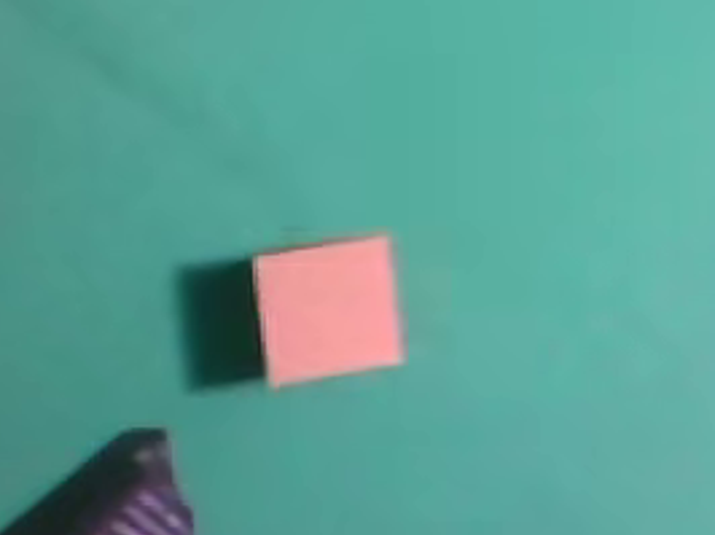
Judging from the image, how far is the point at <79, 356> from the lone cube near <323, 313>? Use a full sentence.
Measured in 3D, the distance from the point at <79, 356> to the lone cube near <323, 313> is 6.8 cm.

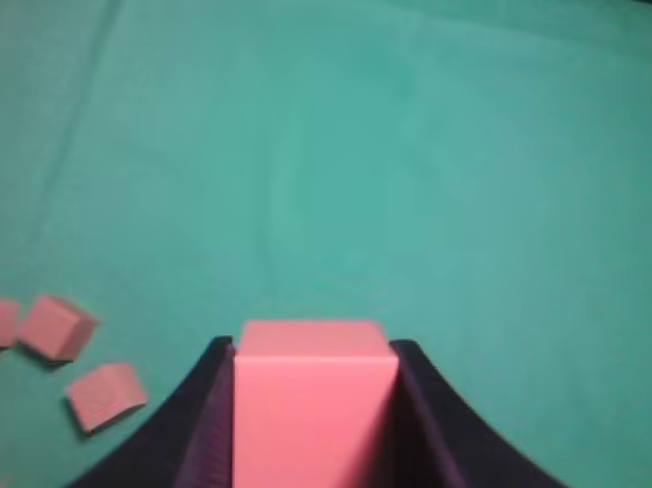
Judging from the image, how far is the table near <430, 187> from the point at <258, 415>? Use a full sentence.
Measured in 3D, the distance from the table near <430, 187> to the point at <258, 415> is 29.3 cm.

